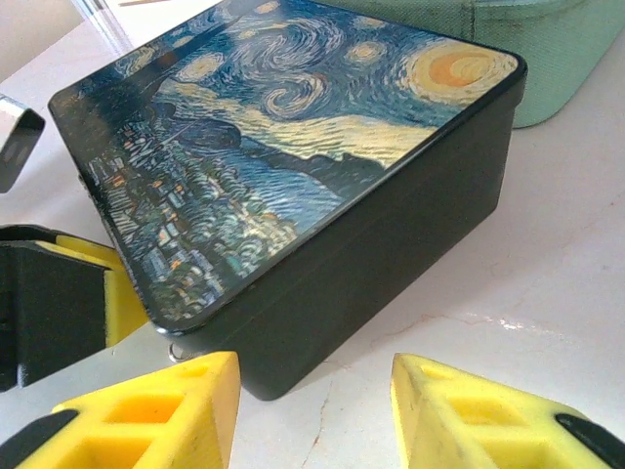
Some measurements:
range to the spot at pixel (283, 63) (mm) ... 200
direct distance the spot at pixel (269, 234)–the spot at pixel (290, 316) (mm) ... 36
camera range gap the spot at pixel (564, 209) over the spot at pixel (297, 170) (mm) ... 57
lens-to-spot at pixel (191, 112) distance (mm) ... 194
